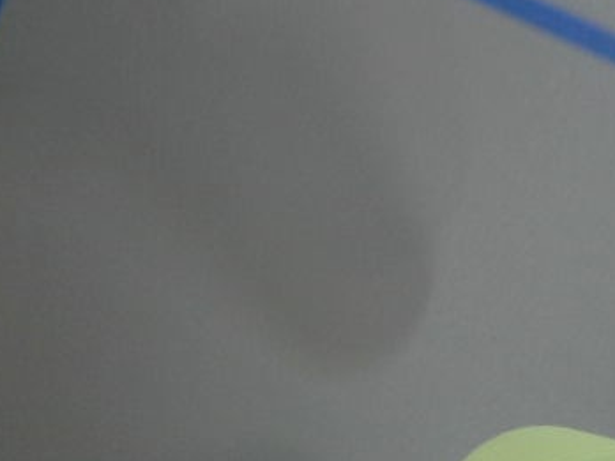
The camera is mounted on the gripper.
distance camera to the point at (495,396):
315mm
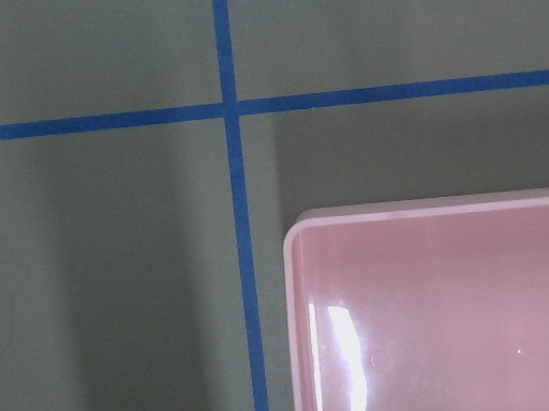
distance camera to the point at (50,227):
348mm
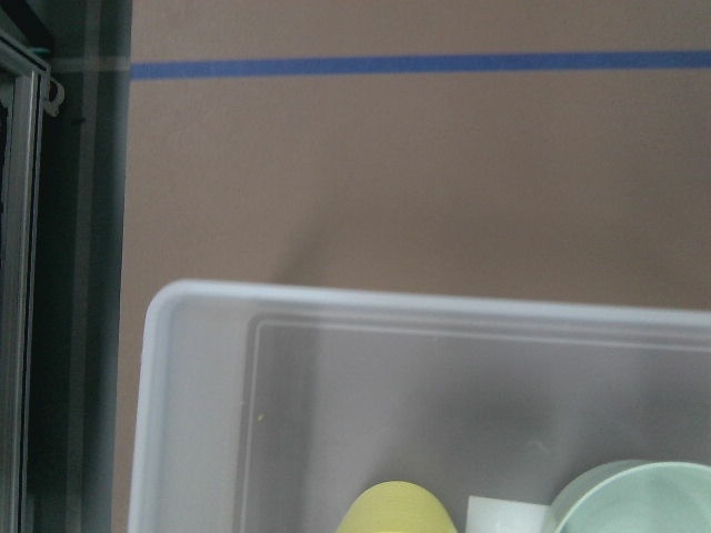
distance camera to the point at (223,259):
342mm
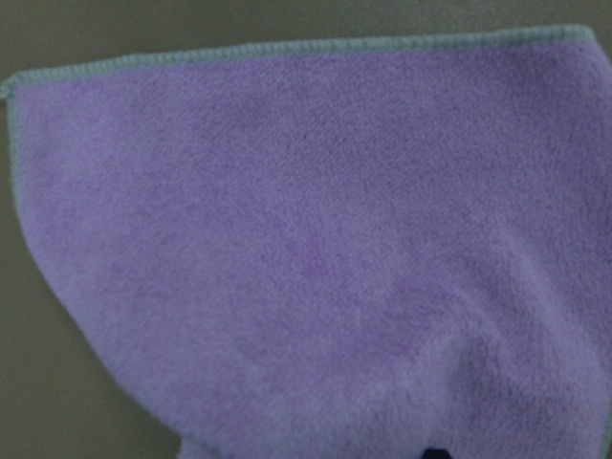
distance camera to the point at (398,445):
134mm
